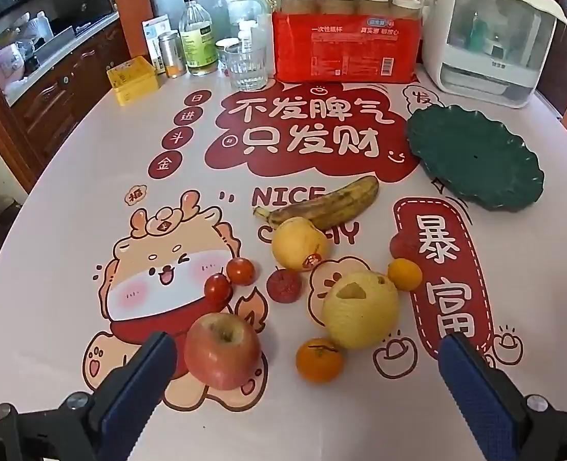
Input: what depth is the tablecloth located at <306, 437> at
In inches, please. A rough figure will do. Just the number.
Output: 9
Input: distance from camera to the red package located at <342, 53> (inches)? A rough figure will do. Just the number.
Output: 20
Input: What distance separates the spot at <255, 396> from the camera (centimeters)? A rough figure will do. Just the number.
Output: 26
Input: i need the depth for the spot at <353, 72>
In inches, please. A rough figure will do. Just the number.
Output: 22
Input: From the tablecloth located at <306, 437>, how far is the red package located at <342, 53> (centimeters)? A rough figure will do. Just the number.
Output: 59
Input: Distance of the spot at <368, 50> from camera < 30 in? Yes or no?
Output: yes
